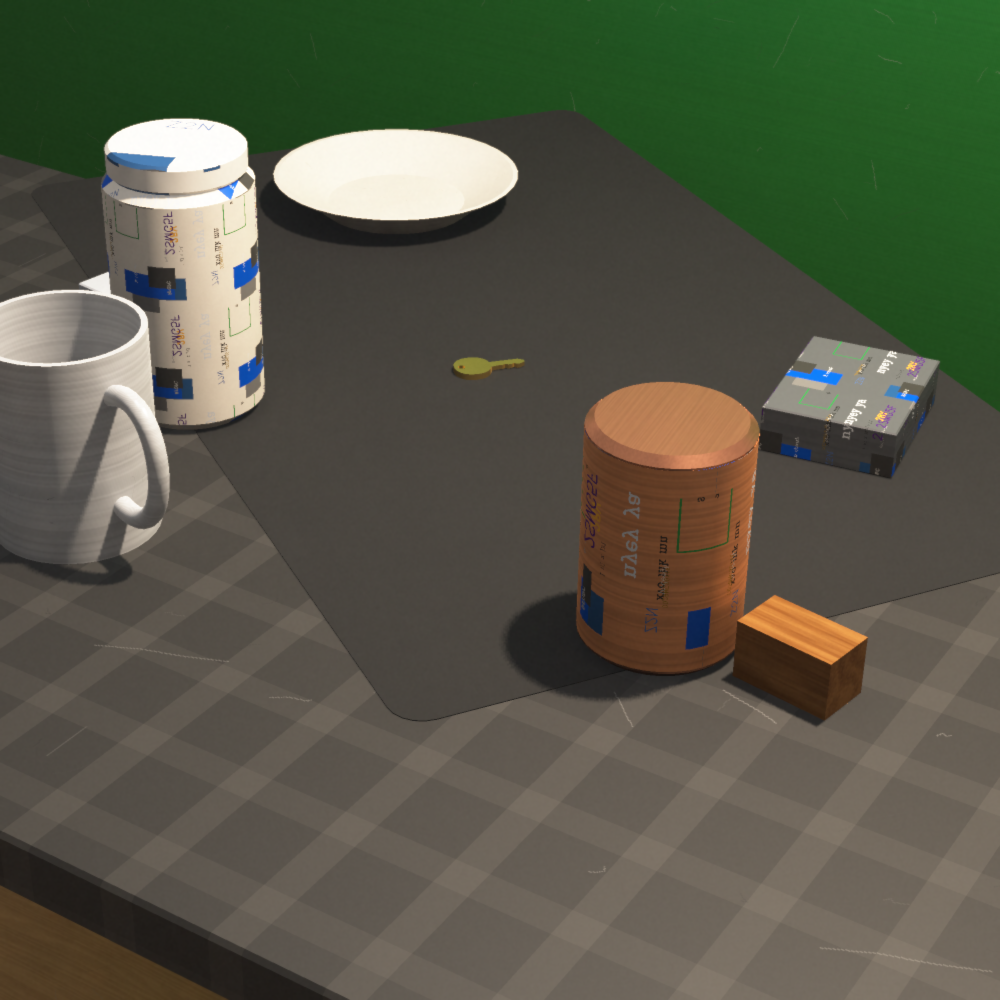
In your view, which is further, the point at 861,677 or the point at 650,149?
the point at 650,149

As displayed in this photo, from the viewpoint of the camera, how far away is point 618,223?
1341 millimetres

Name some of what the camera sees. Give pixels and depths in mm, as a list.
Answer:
- block (799, 657): 878 mm
- can (665, 526): 864 mm

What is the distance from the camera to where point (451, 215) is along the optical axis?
129.3cm

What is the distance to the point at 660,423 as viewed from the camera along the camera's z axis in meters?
0.875

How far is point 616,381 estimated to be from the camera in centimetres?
114.9

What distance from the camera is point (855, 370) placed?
1.107 metres

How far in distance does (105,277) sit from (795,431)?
1.352 ft

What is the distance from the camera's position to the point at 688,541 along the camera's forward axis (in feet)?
2.848

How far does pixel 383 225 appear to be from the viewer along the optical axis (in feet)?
4.269

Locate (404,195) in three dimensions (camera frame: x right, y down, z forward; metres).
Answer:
(-0.063, -0.200, 1.366)

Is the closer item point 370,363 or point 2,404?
point 2,404

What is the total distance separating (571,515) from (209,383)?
0.670 ft

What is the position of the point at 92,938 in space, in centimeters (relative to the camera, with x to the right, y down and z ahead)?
(-40.0, 43.0, 204.2)

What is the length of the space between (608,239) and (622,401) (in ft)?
1.458

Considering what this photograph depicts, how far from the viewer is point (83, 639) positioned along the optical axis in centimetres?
92.5

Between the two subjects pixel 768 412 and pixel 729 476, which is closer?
pixel 729 476

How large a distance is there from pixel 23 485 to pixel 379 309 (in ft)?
1.051
